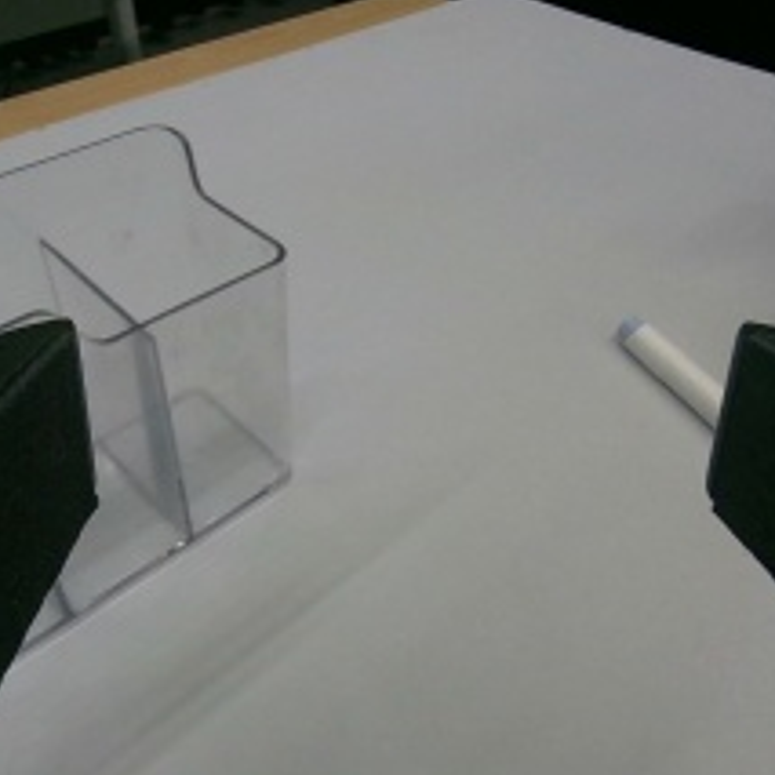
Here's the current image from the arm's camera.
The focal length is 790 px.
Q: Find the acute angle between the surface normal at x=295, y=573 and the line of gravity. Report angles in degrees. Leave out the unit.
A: 0
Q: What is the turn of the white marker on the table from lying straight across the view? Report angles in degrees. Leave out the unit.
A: 64
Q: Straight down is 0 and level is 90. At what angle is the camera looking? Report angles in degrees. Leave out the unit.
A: 47
